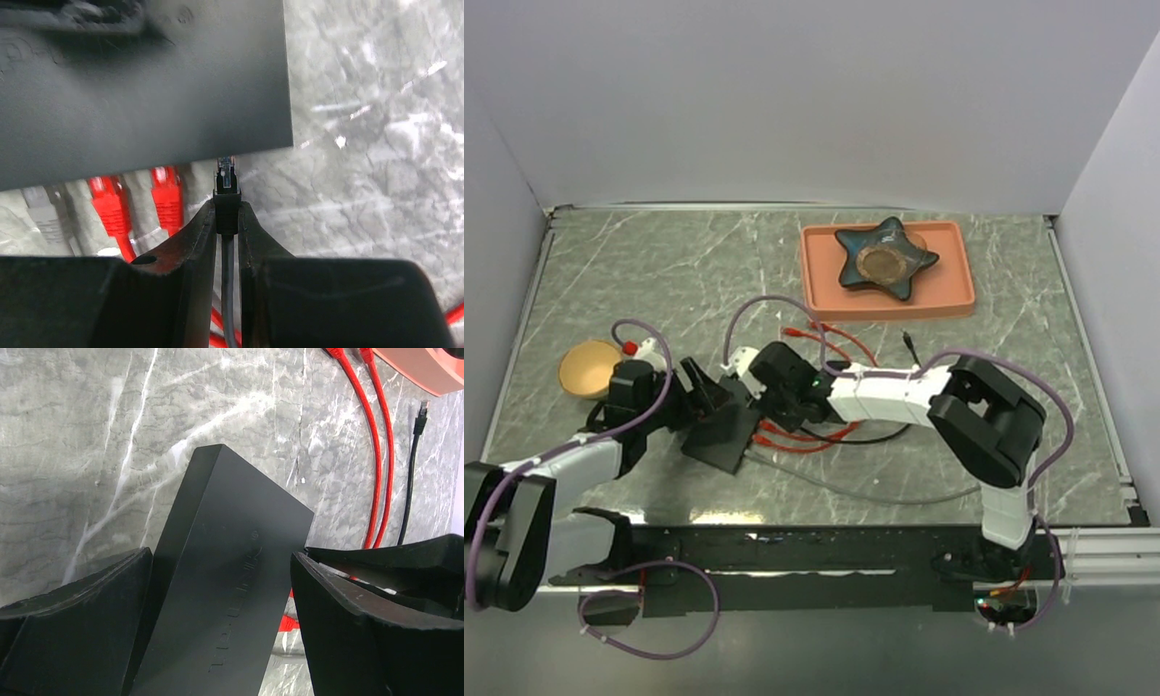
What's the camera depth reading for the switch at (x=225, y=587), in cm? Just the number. 15.5
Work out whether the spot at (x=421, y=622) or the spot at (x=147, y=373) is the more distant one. spot at (x=147, y=373)
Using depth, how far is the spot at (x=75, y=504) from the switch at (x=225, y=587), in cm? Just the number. 8.4
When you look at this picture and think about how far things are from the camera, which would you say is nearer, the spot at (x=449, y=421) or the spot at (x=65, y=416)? spot at (x=65, y=416)
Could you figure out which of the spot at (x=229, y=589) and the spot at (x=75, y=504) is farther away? spot at (x=229, y=589)
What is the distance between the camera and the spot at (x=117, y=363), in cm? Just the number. 13.2
